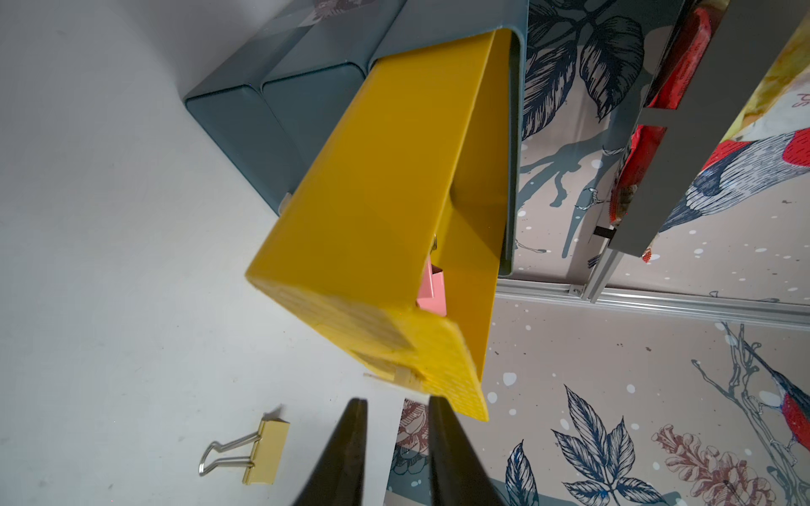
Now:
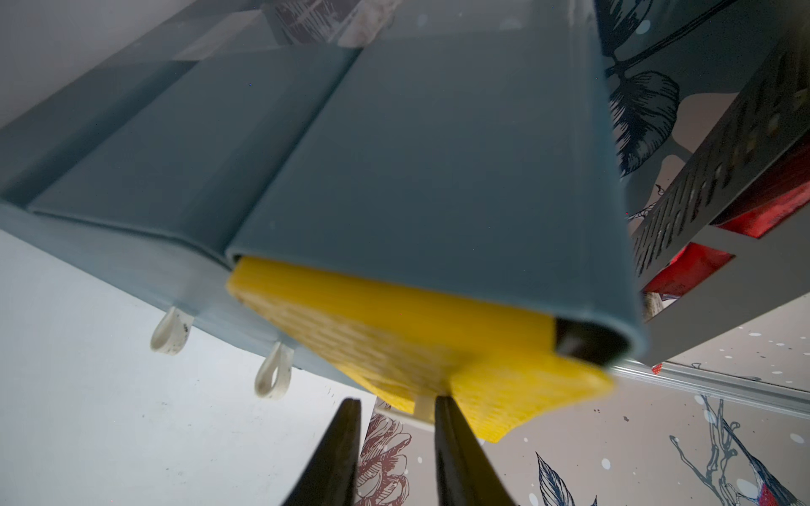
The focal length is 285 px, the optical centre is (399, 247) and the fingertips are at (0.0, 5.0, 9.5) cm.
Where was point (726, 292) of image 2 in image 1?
[670, 161]
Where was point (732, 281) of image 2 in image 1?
[671, 149]
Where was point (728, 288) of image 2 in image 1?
[670, 157]
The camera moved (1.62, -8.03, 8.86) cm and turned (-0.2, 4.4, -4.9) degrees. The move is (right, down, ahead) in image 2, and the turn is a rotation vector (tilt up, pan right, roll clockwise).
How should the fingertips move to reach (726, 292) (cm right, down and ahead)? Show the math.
In image 1: (670, 161)
Lens distortion: small, but non-square pixels can throw off triangulation
Depth by eye: about 18.4 cm
Right of the camera = (x - centre x) * depth / focal length = (726 - 399) * 18.4 / 285 = 21.1 cm
Down from the camera = (y - centre y) * depth / focal length = (292 - 247) * 18.4 / 285 = 2.9 cm
From the fingertips = (right, down, depth) - fingertips = (21.1, 2.9, 18.4) - (0.0, 5.0, 9.5) = (21.1, -2.1, 8.9) cm
Between the fingers? no
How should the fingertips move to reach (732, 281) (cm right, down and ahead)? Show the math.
In image 1: (671, 149)
Lens distortion: small, but non-square pixels can throw off triangulation
Depth by eye: about 17.6 cm
Right of the camera = (x - centre x) * depth / focal length = (732 - 399) * 17.6 / 285 = 20.6 cm
Down from the camera = (y - centre y) * depth / focal length = (281 - 247) * 17.6 / 285 = 2.1 cm
From the fingertips = (right, down, depth) - fingertips = (20.6, 2.1, 17.6) - (0.0, 5.0, 9.5) = (20.6, -2.9, 8.1) cm
Between the fingers? no
